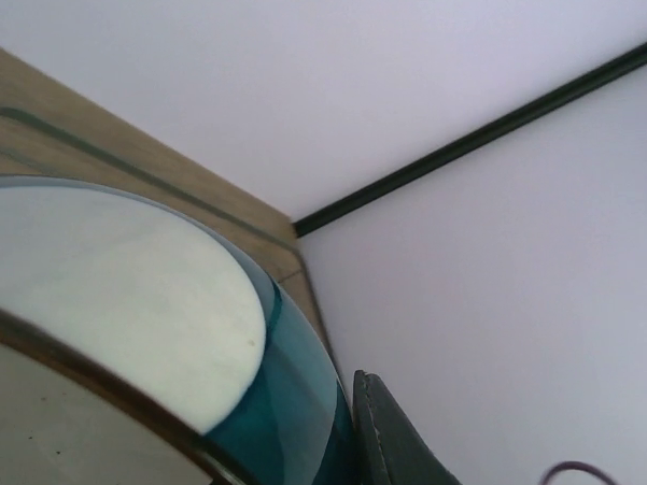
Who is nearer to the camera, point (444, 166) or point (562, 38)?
point (562, 38)
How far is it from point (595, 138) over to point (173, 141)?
74.9 cm
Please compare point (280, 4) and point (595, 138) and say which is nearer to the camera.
point (280, 4)
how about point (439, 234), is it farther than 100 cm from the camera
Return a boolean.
false
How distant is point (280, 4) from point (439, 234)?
53.8 cm
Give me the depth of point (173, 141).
62.4 cm
